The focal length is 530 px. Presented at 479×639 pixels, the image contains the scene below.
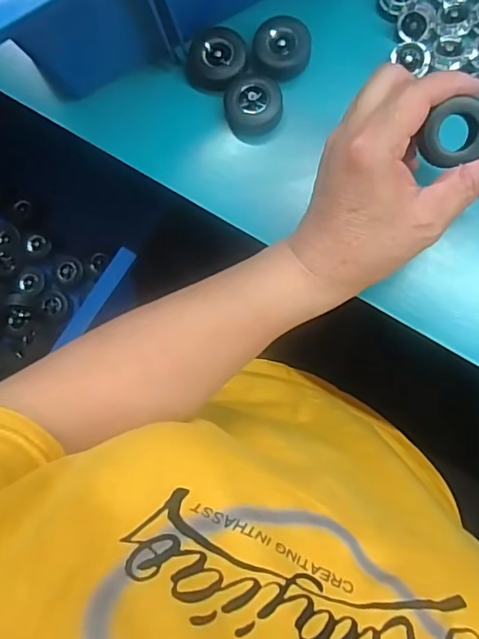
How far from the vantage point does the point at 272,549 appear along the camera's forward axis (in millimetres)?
207

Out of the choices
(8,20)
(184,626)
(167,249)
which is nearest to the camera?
(184,626)

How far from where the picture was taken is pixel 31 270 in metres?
0.603

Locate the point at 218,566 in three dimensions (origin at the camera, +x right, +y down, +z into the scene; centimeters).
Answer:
(-0.7, 8.7, 19.3)

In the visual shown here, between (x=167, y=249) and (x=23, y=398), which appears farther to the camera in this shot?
(x=167, y=249)

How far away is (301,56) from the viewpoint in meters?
0.343

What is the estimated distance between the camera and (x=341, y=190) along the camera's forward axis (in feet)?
0.888

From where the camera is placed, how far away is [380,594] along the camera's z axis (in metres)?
0.210

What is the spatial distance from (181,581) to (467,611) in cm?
12.0

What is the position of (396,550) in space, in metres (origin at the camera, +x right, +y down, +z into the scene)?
(0.068, 0.100, 0.235)

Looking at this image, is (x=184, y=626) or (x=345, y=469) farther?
(x=345, y=469)

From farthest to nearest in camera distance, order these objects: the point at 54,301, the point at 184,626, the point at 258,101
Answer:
the point at 54,301
the point at 258,101
the point at 184,626

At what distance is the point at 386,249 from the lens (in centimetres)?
27.8

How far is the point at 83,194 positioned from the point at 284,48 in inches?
12.07

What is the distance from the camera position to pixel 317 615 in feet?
0.630

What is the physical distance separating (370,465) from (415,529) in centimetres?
6.2

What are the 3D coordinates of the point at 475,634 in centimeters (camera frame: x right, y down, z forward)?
(9.0, 12.0, 20.7)

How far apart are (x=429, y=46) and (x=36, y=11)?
235 mm

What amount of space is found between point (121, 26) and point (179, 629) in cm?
31.0

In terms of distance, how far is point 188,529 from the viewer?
0.201 m

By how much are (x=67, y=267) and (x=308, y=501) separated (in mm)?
441

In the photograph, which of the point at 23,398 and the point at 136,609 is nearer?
the point at 136,609

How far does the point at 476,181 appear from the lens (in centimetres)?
27.4
